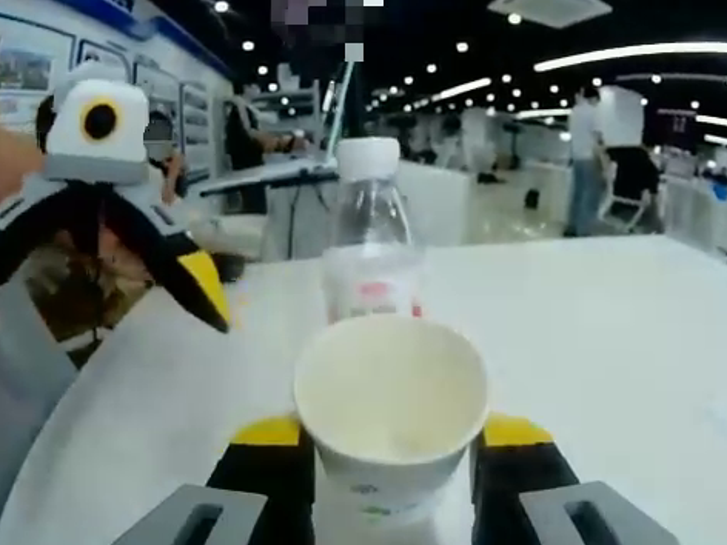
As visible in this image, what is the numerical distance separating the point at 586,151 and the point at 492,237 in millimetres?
1387

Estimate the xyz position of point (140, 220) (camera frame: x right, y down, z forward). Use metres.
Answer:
(-0.135, -0.031, 0.163)

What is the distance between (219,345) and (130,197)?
17.7 cm

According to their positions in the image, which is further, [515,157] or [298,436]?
[515,157]

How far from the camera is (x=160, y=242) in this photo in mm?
158

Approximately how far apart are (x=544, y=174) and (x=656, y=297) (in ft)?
14.80

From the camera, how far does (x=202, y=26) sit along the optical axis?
8.516 feet

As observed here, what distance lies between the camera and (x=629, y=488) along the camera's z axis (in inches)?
4.40

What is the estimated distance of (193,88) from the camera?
115.85 inches

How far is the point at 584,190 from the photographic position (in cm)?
268.8

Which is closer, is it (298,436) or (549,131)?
(298,436)

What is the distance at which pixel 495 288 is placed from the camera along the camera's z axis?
1.278 ft

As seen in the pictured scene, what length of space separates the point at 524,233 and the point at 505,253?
319.0 cm

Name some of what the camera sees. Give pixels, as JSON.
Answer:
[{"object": "white paper cup", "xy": [391, 404]}]

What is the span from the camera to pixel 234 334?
1.034 feet

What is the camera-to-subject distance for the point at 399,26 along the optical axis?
3419 millimetres

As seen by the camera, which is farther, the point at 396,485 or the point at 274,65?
the point at 274,65

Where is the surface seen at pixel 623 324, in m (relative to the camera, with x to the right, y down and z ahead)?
(0.288, 0.058, 0.277)
